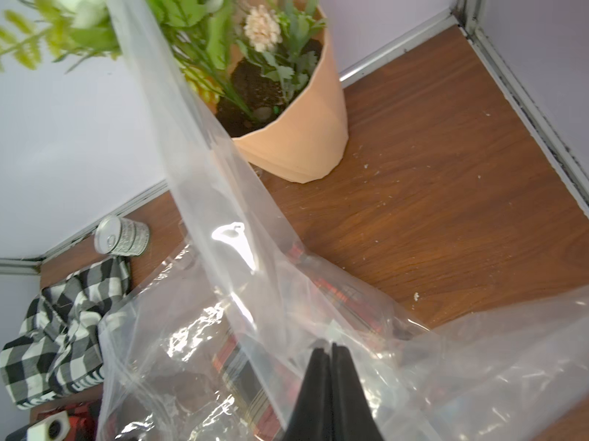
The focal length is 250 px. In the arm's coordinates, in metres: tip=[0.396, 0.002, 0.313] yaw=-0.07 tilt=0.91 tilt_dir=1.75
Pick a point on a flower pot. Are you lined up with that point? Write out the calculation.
Flower pot: pixel (296, 147)
Where the gripper would land, going straight down: (379, 343)
Offset right in the image: about -0.079 m
Offset up in the image: about 0.230 m
Image right, in the arm's axes = (cos(yaw), sin(yaw)) = (cos(-0.07), sin(-0.07)) = (0.998, -0.070)
Image up, in the arm's axes = (-sin(yaw), cos(yaw)) = (0.070, 0.998)
Move = offset right * image right + offset up * image up = -0.079 * (0.998, -0.070) + 0.230 * (0.070, 0.998) = (-0.063, 0.235) m
Target = tip + move = (0.396, 0.002) + (-0.063, 0.235) = (0.333, 0.237) m
Length of the move = sqrt((-0.063)^2 + 0.235^2) = 0.243 m
Lined up (within 0.02 m)? 0.243 >= 0.02, so no
